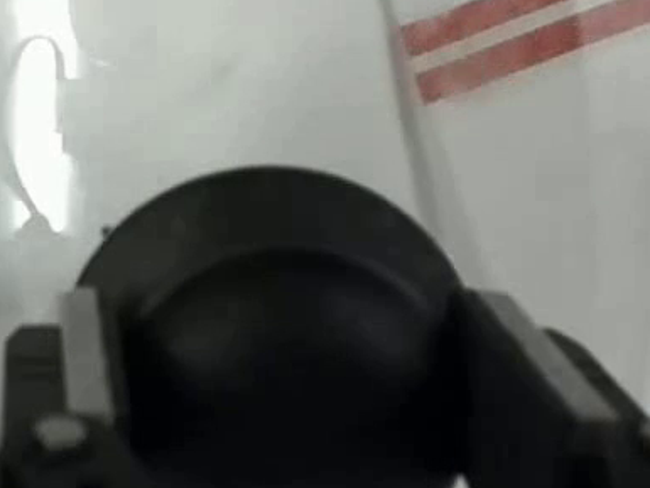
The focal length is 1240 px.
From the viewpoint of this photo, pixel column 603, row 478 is 5.3 in away.
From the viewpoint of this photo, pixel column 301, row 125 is 15.0 in away.
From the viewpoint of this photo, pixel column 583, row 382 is 6.0 in away.
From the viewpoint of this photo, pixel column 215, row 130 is 14.9 in away.
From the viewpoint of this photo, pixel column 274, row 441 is 6.2 in away.
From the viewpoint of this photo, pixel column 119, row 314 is 6.3 in away.
